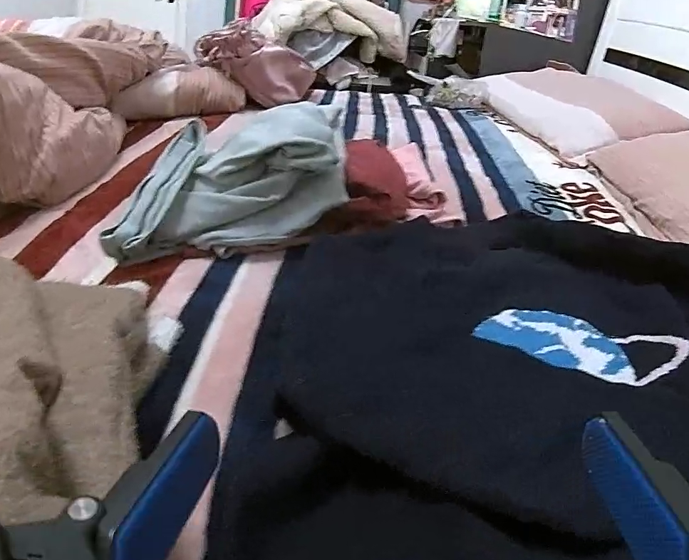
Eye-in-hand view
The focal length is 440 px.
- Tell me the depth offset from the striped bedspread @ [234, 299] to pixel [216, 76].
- 53.8 cm.
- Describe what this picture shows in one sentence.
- A gripper's camera looks across a bed with a striped cover, where dark, brown, pale green and red garments lie loosely, with pink bedding and a cluttered area beyond.
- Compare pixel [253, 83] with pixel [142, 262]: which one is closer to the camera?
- Pixel [142, 262].
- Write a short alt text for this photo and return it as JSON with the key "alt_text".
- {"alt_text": "Clothes in several colours scattered on a bed with a striped cover, seen from a gripper's camera"}
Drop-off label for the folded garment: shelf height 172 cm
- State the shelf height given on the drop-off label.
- The label gives a shelf height of 172 cm.
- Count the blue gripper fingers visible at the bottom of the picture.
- There are two blue gripper fingers.
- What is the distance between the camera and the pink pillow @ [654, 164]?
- 59.8 cm.
